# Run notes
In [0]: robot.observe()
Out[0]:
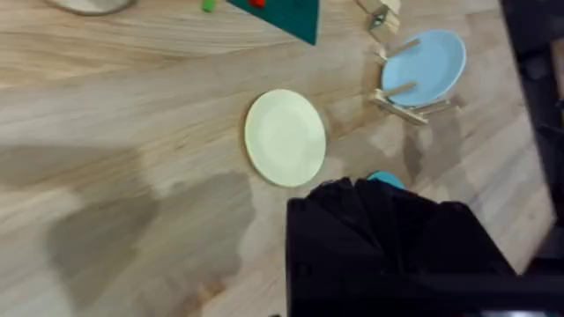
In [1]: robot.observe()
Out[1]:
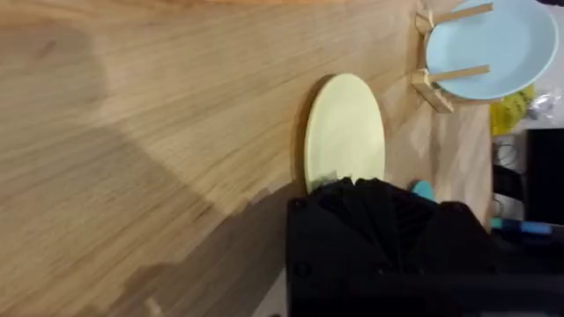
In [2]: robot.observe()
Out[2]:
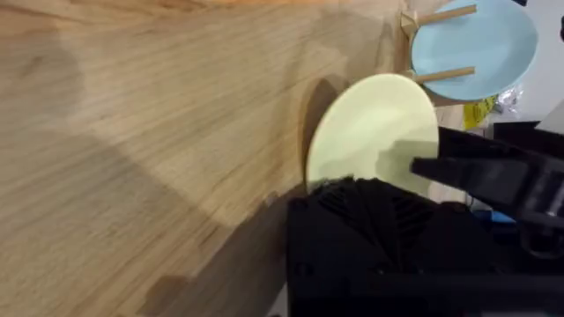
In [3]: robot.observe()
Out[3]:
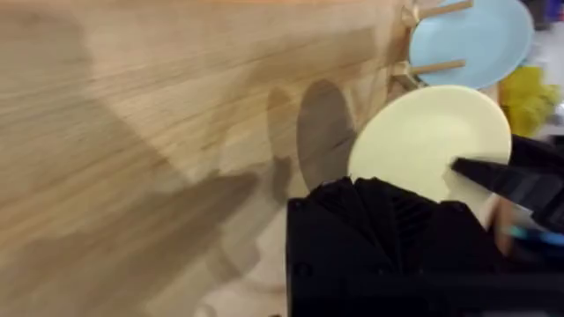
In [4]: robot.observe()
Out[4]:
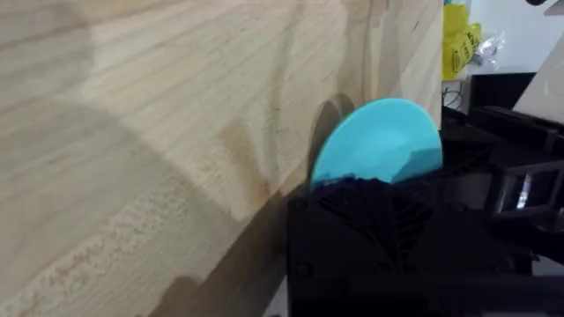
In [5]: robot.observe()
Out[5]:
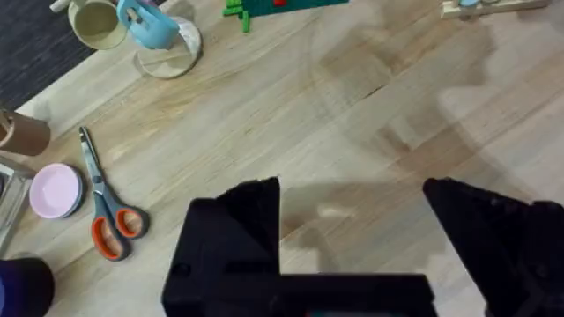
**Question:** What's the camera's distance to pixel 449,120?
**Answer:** 15.7 inches.

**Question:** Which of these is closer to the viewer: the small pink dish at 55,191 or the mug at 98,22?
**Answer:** the mug

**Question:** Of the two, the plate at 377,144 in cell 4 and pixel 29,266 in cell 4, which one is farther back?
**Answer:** The plate at 377,144 in cell 4 sits farther back.

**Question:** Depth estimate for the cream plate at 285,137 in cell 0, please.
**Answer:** 15.1 inches or so.

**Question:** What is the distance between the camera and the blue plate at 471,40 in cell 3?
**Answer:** Roughly 13.6 inches from the viewpoint.

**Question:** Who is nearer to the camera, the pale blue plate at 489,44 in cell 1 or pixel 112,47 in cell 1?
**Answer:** Pixel 112,47 in cell 1, by the look of it.

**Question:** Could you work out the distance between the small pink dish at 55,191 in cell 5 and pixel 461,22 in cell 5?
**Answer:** Close to 23.9 inches.

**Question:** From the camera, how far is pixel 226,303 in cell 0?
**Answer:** Pixel 226,303 in cell 0 sits about 12.4 inches away.

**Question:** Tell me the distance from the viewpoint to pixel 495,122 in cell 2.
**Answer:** Around 82.9 inches.

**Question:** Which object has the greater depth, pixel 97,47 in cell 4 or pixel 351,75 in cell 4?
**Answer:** It's pixel 351,75 in cell 4.

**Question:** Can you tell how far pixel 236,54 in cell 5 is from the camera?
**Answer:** That's 18.5 inches.

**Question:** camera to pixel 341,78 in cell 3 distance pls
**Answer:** Close to 11.6 inches.

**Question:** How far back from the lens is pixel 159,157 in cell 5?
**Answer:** It's about 18.1 inches away.

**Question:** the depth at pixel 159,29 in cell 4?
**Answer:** It's about 3.8 inches away.

